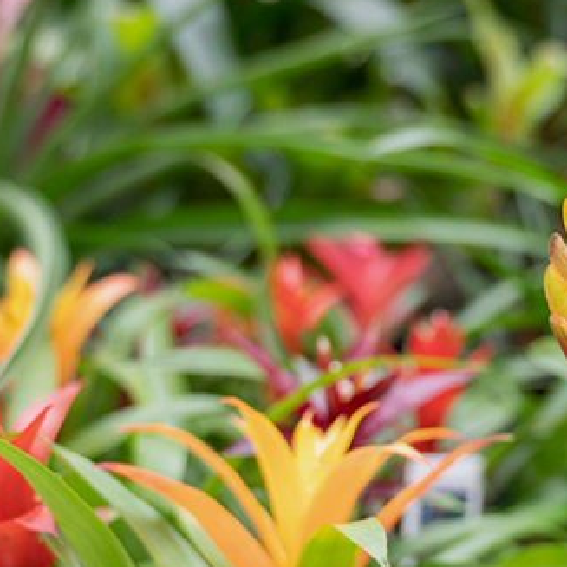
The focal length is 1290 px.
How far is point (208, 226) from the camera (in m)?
1.01
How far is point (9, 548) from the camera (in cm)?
52.3
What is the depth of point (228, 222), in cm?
100.8
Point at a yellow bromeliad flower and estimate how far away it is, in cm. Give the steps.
Pixel: (292, 491)
Endpoints: (104, 467), (496, 439)
Apparent size = √((496 − 104)² + (467 − 439)²) = 393 px
Real size ≈ 15.1 cm
Distance = focal length × real size ÷ apparent size = 1290 × 15.1 ÷ 393 = 49.6 cm
